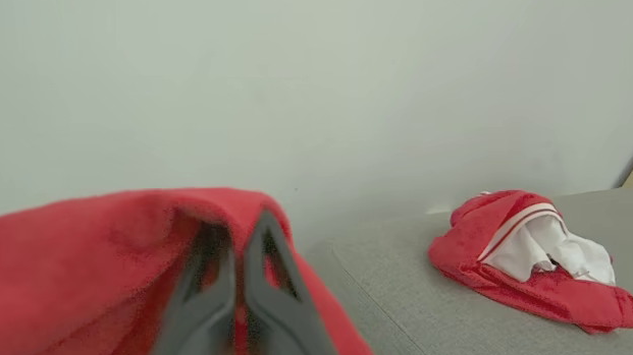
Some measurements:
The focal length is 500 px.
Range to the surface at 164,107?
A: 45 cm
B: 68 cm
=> B
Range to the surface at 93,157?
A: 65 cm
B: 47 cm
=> A
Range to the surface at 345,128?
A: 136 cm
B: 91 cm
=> B
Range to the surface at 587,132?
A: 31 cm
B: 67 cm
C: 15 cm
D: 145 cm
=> D
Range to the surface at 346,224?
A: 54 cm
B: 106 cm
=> B
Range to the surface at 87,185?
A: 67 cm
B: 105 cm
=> A
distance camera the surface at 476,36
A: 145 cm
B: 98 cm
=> B
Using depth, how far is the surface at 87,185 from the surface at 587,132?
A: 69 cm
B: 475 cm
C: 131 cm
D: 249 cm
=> C
